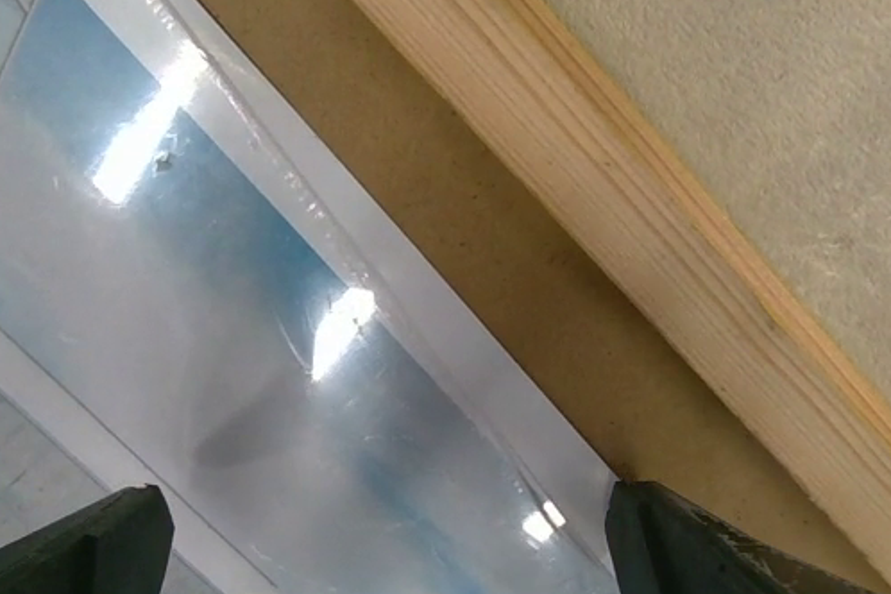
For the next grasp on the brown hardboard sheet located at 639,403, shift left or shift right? right
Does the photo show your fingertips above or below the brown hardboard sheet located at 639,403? below
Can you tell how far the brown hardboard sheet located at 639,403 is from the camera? 0.147m
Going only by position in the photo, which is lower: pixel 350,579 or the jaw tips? pixel 350,579
